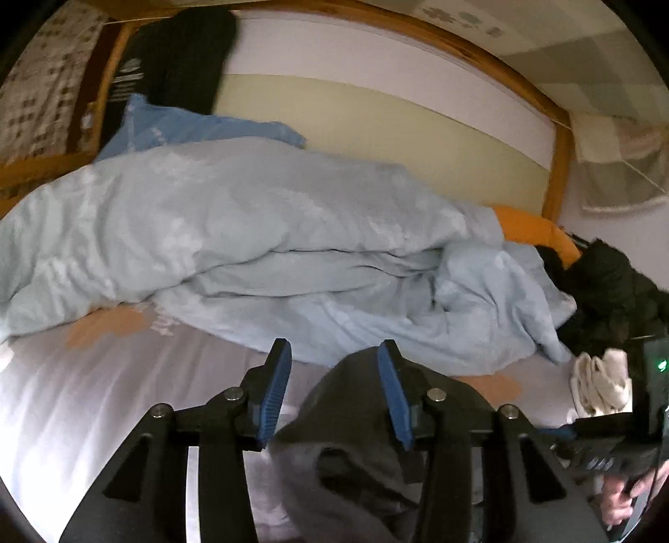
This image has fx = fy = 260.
camera to point (320, 219) longer than camera to point (412, 333)? Return a boolean.
True
How far does point (173, 288) lie from the point of view of this shot (metres)? A rough figure will do.
Approximately 0.35 metres
What is the distance between the camera and point (448, 176) (metres)? A rough figure will do.
Approximately 0.82 metres
How far does point (419, 122) lie from the point of view of this shot (metres)? A rough figure will do.
Approximately 0.74 metres
Given point (429, 313) and point (190, 397), return the one farther from the camera.
Point (429, 313)
